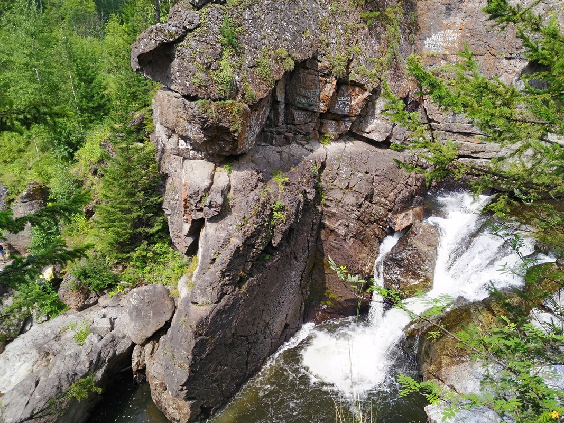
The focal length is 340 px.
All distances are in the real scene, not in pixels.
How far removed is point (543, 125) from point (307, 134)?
9.64m

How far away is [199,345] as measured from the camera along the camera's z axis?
9477mm

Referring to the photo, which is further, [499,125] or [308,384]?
[308,384]

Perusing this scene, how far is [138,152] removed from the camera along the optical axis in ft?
40.4

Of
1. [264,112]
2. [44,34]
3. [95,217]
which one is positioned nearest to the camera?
[264,112]

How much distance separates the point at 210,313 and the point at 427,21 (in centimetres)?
1746

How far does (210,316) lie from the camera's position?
9562 millimetres

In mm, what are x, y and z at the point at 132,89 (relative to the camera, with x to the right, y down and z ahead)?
(-6510, -5302, 14977)

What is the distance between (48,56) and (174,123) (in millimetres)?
12857

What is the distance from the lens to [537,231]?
5891mm

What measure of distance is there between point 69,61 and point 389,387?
68.3 ft

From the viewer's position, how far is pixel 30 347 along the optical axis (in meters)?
10.7

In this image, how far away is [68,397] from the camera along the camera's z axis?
6.98 meters

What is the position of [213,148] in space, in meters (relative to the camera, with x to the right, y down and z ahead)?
(-2.14, -1.96, 10.78)

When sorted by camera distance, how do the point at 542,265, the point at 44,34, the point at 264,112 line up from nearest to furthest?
the point at 542,265
the point at 264,112
the point at 44,34

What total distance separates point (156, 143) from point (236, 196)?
4.59 m

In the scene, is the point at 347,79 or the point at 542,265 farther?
the point at 347,79

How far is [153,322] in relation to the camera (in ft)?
35.5

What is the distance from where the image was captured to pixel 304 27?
12344mm

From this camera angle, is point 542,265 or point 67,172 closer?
point 542,265

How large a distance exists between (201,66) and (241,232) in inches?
197

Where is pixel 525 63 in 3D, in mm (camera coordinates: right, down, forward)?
(11329, -6893, 16000)

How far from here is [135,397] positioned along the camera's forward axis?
10.9 metres
